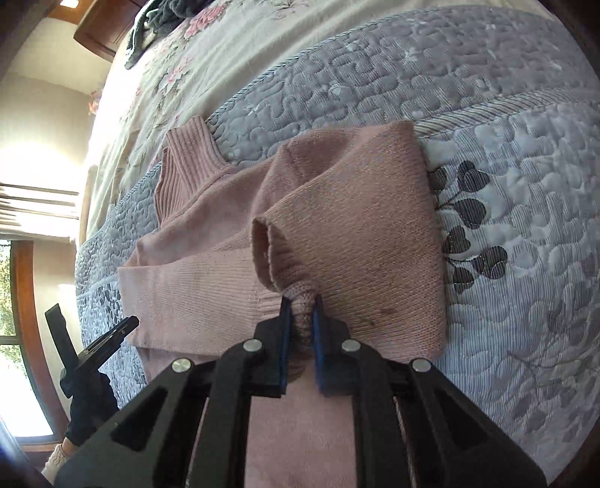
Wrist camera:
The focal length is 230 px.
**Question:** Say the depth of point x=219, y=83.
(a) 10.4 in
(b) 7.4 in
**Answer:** a

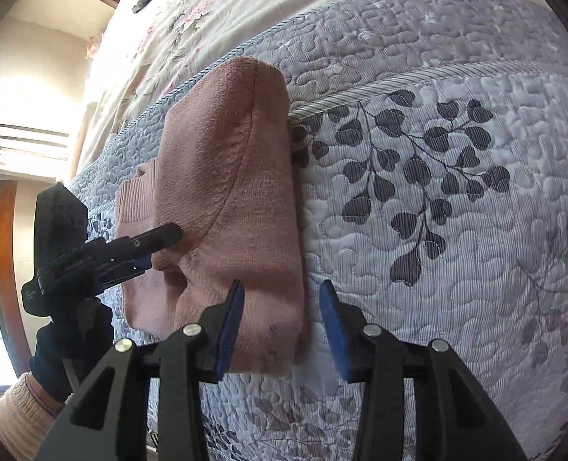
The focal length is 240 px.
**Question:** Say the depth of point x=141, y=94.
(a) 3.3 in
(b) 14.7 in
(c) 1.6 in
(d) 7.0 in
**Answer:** b

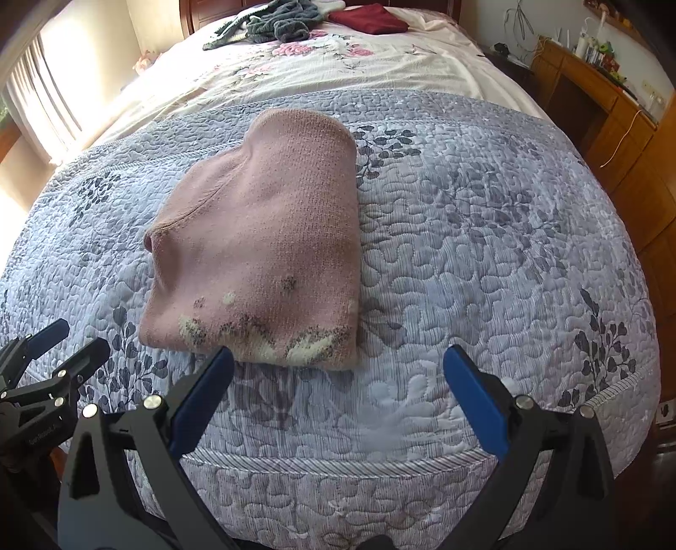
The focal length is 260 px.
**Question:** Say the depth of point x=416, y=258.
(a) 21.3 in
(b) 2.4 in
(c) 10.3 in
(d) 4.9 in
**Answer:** c

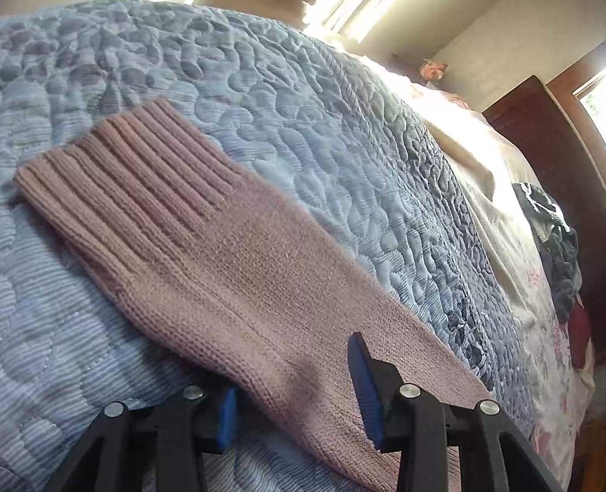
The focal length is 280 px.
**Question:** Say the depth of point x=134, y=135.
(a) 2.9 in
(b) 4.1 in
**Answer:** b

